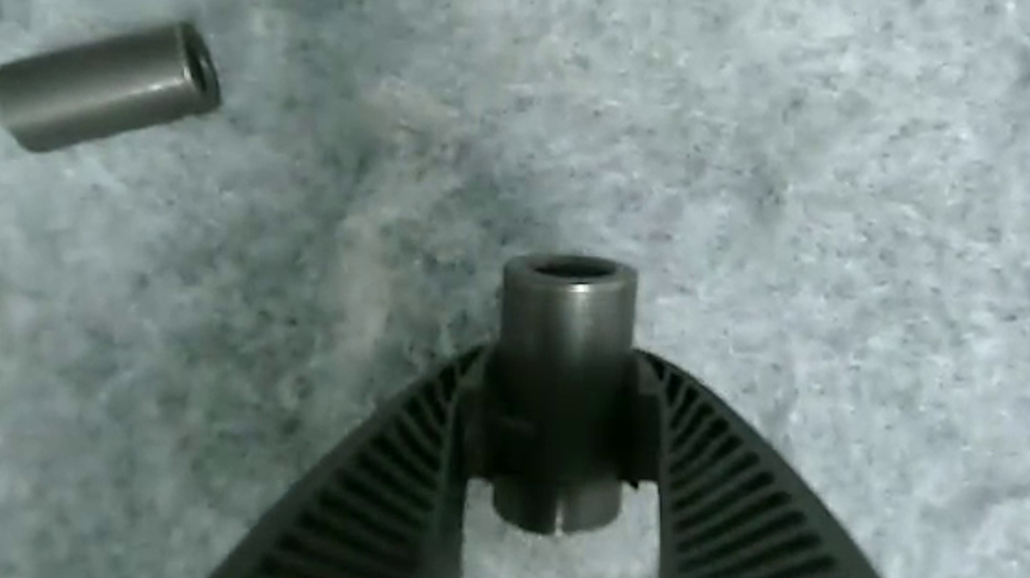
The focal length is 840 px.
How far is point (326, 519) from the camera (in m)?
0.09
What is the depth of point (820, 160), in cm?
16.8
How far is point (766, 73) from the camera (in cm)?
17.4
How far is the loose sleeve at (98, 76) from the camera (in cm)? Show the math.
Physical size: about 1.7 cm
Opposite edges: (90, 42), (112, 134)
Size in the image = sqrt((112 - 90)^2 + (134 - 42)^2) = 95 px
Distance = focal length * physical size / size in the image = 840 * 1.7 / 95 = 15.0 cm
